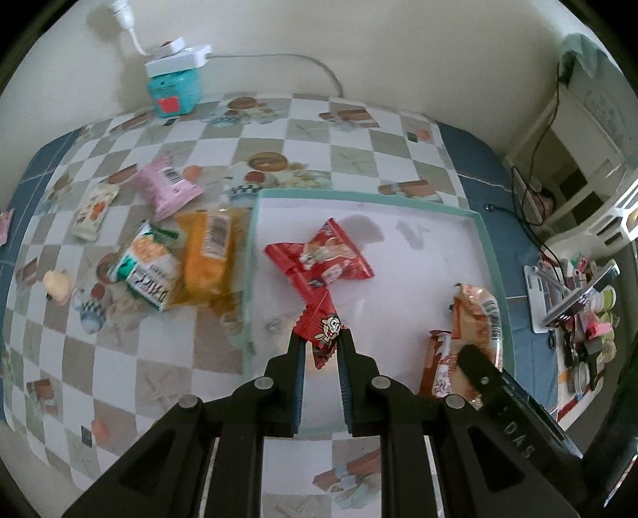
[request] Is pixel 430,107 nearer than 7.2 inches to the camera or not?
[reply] No
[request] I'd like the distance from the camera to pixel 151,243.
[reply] 18.7 centimeters
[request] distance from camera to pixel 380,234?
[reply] 27.2 centimeters
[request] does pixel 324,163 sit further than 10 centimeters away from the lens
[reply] Yes
